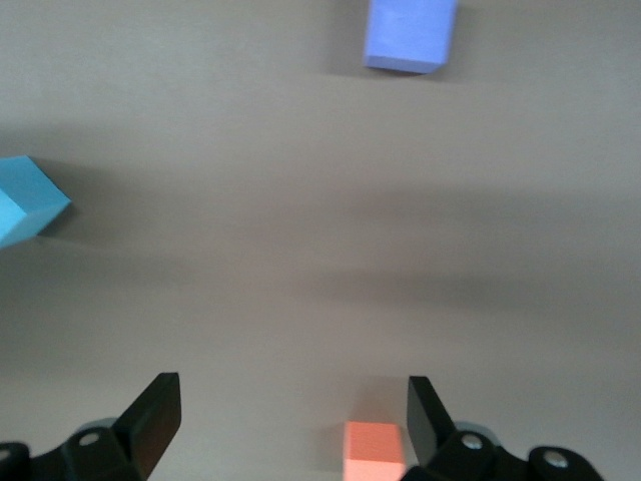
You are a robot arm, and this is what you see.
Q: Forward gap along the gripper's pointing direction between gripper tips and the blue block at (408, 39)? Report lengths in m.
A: approx. 0.150 meters
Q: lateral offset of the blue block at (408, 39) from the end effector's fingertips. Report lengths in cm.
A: right by 7.6 centimeters
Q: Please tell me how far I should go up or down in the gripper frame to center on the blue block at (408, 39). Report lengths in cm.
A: up by 19.7 centimeters
